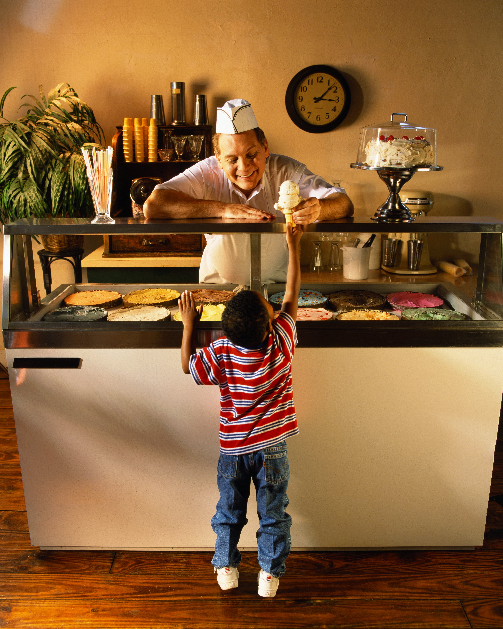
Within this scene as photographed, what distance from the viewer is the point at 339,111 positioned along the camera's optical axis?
3496 millimetres

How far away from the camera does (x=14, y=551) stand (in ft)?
6.28

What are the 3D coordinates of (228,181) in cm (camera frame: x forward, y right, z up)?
(214, -10, 57)

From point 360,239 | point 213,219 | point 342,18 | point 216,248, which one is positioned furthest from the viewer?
point 342,18

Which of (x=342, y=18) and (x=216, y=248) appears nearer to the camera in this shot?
(x=216, y=248)

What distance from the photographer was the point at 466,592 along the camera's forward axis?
1.72m

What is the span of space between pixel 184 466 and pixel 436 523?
0.98m

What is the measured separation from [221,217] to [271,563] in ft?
3.78

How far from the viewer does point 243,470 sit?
1.57m

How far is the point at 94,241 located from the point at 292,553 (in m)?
2.70

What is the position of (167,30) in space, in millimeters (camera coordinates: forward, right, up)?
(3379, -571, 1926)

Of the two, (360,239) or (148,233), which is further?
(360,239)

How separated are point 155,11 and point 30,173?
1.41 m

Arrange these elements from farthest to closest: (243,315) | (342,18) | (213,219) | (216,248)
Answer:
(342,18) > (216,248) > (213,219) > (243,315)

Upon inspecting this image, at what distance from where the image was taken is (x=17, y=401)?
1.78 metres

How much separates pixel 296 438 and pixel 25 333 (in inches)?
39.9

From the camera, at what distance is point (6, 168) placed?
300 centimetres

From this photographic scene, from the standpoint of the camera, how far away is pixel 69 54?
11.2 feet

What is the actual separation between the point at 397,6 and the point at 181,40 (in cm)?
147

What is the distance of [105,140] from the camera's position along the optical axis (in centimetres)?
362

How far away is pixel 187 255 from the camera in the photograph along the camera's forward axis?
134 inches

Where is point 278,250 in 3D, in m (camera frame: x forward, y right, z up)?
(2.05, 0.11, 0.26)
